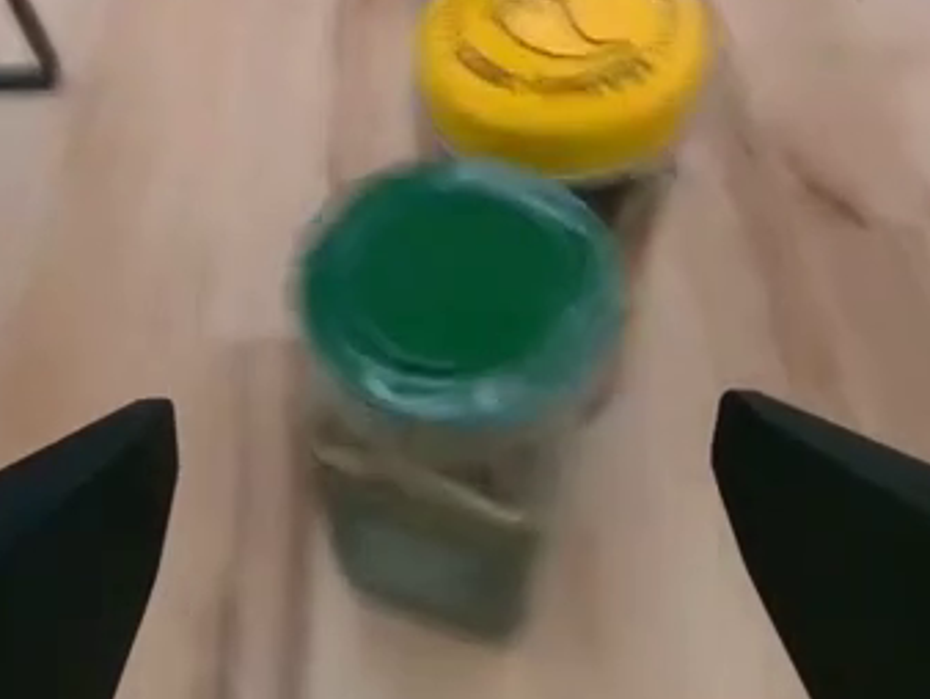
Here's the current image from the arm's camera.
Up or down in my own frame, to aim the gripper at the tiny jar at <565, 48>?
Move the gripper up.
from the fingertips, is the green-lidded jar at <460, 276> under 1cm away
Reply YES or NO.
NO
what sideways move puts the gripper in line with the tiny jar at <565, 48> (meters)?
0.020m right, approximately.
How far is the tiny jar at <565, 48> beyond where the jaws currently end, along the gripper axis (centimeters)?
The tiny jar at <565, 48> is 4.9cm ahead.
